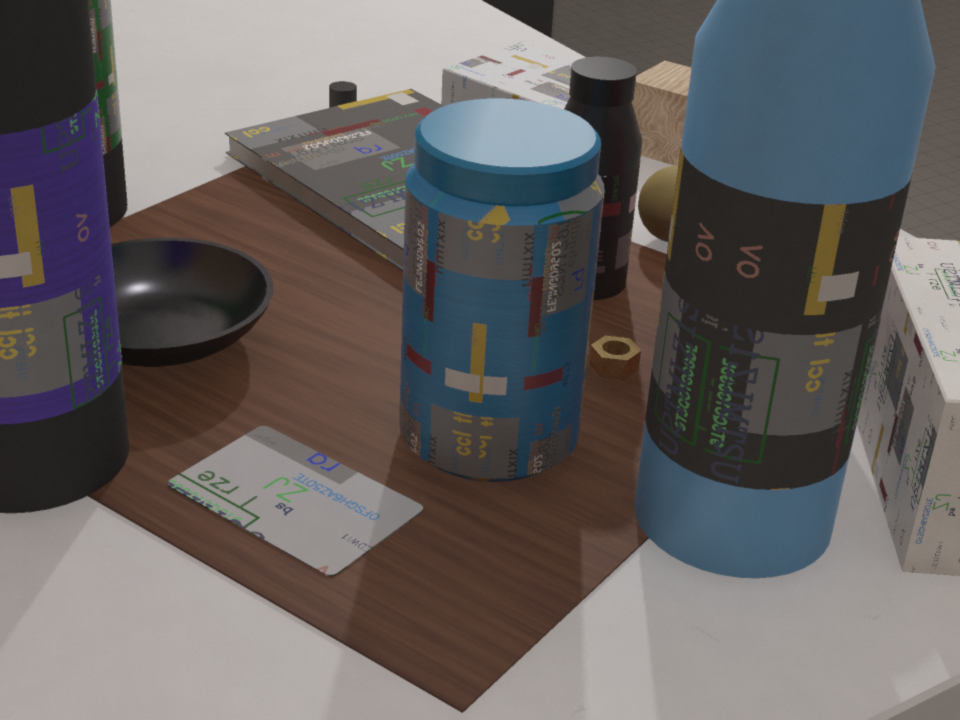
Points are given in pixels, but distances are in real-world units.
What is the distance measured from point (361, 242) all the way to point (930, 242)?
28.3cm

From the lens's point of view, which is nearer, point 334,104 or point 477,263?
point 477,263

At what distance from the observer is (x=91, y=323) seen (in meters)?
0.52

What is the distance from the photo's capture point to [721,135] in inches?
17.99

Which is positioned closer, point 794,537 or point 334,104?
point 794,537

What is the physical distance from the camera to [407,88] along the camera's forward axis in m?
0.94

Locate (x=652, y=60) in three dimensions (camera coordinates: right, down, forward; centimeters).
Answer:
(41.8, -72.6, 353.7)

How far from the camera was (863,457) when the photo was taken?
0.60m

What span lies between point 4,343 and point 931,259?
36.0 cm

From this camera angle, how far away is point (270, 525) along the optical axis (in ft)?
1.78

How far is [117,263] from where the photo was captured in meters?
0.68

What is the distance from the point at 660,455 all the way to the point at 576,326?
5.8 centimetres

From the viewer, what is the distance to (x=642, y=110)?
0.85 metres

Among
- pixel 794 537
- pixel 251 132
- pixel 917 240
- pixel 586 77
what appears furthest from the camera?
pixel 251 132

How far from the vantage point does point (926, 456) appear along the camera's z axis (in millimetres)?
519

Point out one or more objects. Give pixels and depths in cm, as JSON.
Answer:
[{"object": "cap", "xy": [342, 93], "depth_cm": 88.3}, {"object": "nut", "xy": [615, 357], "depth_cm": 64.0}]

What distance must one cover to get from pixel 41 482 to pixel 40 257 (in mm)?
92

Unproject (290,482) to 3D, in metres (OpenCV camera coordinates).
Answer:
(-0.073, 0.047, 0.565)
